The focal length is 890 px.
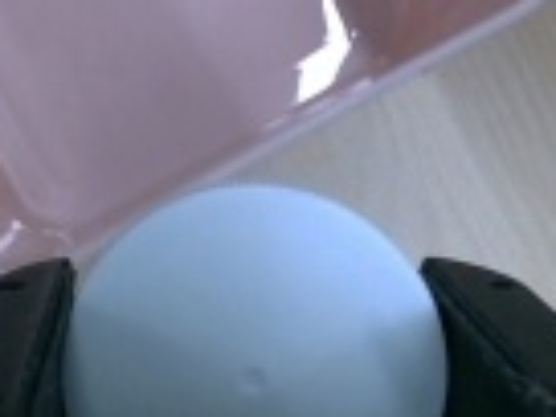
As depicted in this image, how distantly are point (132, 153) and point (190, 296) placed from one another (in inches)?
8.58

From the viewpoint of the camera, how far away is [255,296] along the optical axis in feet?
0.301

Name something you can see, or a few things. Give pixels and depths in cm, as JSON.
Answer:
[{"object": "pale blue-white ball", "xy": [255, 369], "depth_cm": 9.0}]

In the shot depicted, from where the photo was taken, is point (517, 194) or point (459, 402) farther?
point (517, 194)

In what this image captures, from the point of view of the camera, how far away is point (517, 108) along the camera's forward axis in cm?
32.1

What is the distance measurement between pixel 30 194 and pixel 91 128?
0.031 m

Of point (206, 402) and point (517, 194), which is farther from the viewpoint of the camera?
point (517, 194)

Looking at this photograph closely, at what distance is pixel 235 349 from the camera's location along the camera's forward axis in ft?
0.296

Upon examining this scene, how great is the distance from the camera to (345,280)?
0.094 meters

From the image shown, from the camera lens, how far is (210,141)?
30.6cm

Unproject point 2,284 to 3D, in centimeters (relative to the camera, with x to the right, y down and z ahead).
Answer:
(-3.3, 0.9, 10.2)

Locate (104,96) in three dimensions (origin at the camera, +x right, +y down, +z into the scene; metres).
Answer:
(-0.060, -0.038, 0.301)

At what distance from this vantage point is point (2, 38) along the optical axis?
296 mm

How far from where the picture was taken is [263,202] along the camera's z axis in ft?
0.311

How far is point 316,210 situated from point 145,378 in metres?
0.025

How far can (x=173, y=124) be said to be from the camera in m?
0.305

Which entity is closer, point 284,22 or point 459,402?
point 459,402

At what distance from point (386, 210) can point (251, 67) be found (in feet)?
0.223
